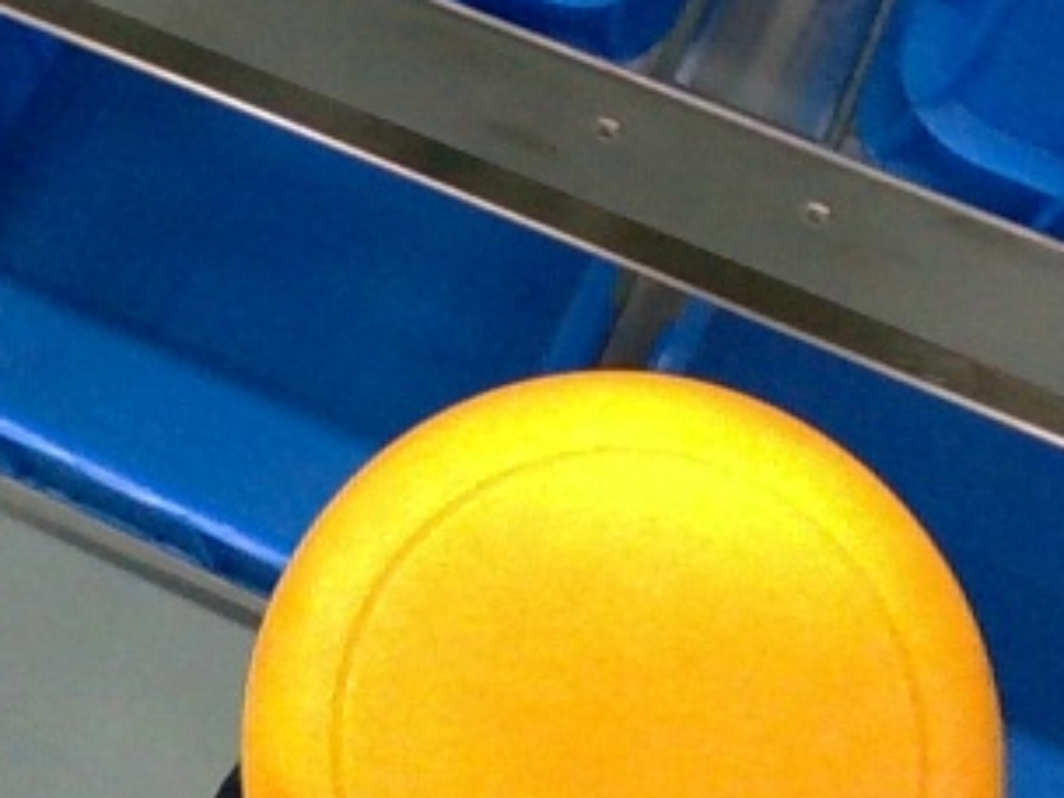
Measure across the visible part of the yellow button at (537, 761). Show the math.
Actual span ≈ 3.7 cm
Endpoints: (243, 761), (1002, 761)
Span in the image = 1002 − 243 = 759 px
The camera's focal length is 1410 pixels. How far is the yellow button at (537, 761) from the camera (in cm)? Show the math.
Distance from the camera = focal length × actual span / span in the image = 1410 × 3.7 / 759 = 6.9 cm
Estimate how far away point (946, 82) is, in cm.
31.0
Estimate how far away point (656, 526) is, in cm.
7.1
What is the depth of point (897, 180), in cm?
32.4
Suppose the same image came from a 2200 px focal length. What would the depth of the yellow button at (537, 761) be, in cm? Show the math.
Distance from the camera = focal length × actual span / span in the image = 2200 × 3.7 / 759 = 10.7 cm
